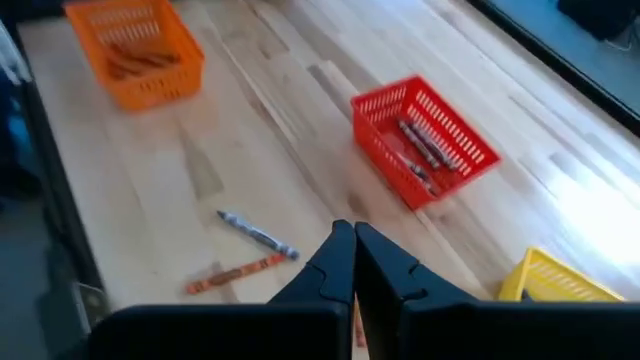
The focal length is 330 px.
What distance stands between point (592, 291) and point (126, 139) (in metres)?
0.51

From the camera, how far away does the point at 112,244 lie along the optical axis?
304 mm

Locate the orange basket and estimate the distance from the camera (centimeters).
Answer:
(134, 52), 42.9 centimeters

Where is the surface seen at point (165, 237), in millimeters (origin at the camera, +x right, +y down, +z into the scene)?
(-158, 55, 315)

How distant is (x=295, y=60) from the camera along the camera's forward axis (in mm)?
478

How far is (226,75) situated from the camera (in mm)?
441

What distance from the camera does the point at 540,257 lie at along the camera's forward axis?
30.7 centimetres

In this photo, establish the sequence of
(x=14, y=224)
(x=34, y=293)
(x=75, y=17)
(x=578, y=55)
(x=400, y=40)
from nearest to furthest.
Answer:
1. (x=34, y=293)
2. (x=14, y=224)
3. (x=75, y=17)
4. (x=400, y=40)
5. (x=578, y=55)

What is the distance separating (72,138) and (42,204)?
81 mm

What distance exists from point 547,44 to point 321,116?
46.2 centimetres

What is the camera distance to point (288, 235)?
336 millimetres

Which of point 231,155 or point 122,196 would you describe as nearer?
point 122,196

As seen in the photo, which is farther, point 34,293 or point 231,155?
point 231,155

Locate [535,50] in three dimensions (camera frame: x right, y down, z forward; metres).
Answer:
(0.380, -0.238, 0.583)

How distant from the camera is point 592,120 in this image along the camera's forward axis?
1.685 feet

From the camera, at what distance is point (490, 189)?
409mm

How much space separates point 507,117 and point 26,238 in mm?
602

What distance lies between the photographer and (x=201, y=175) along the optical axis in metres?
0.36
